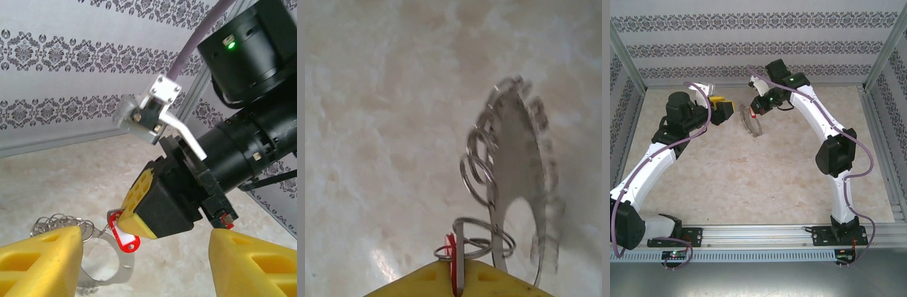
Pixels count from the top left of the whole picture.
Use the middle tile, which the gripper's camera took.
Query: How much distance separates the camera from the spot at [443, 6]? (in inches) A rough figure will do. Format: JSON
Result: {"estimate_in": 14}
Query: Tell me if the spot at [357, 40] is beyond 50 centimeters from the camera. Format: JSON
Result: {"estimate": false}
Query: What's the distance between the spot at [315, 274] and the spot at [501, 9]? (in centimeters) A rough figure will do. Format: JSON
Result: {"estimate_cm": 35}
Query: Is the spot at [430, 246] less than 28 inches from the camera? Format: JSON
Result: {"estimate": true}
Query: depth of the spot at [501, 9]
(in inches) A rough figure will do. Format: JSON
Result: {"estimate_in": 13}
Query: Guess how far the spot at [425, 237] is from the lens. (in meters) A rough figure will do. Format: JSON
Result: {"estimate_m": 0.31}
